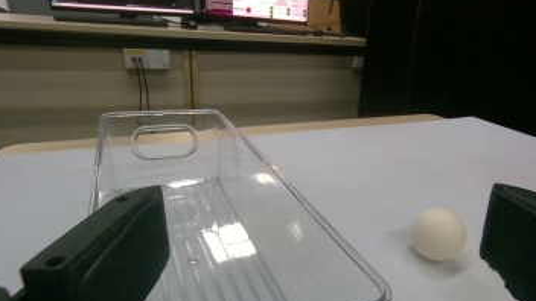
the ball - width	38 millimeters
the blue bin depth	No blue bin visible
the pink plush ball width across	Not found
